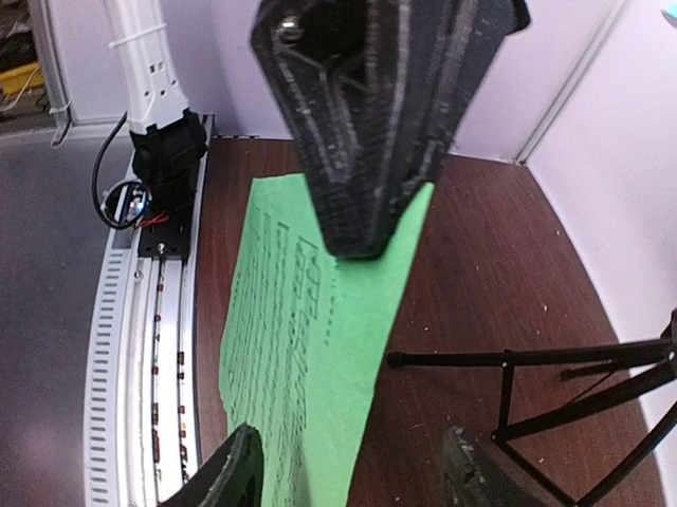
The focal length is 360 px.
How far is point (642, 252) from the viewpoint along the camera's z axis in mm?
510

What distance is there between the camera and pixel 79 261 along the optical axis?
1.252ft

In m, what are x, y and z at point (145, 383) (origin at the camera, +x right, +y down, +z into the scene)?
(-0.214, 0.144, 0.330)

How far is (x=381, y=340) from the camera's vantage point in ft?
0.226

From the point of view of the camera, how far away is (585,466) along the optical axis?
376 mm

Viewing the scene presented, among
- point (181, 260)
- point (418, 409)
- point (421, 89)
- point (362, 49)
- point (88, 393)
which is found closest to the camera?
point (421, 89)

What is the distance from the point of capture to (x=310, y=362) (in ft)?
0.322

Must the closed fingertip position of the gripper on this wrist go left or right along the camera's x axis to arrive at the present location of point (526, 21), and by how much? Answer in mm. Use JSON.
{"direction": "right", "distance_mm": 63}

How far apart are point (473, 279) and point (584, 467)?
1.137 ft

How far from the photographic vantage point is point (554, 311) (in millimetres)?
531

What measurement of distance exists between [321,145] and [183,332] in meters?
0.369

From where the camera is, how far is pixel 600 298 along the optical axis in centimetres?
58.1

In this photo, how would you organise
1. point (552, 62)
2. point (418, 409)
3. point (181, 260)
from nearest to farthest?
point (418, 409), point (181, 260), point (552, 62)

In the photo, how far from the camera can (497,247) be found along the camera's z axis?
0.581 metres

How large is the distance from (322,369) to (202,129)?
1.256 feet

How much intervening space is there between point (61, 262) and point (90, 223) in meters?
0.071

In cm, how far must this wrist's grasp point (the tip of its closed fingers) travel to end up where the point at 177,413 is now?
31.3

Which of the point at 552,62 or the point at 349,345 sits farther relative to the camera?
the point at 552,62

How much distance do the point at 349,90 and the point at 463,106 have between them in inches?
1.23

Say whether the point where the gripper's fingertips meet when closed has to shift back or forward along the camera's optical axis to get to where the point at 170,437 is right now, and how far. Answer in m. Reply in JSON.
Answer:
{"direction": "forward", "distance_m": 0.214}

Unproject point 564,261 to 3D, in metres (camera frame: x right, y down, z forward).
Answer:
(0.430, 0.020, 0.611)

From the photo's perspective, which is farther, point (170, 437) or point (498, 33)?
point (170, 437)

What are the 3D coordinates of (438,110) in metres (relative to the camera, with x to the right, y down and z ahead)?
(0.020, -0.029, 0.069)

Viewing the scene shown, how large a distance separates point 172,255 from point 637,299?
78.1 centimetres

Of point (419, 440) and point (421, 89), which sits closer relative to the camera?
point (421, 89)

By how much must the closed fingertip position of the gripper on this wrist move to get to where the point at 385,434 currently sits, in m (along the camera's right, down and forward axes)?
(0.045, 0.151, 0.273)

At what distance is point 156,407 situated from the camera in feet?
1.048
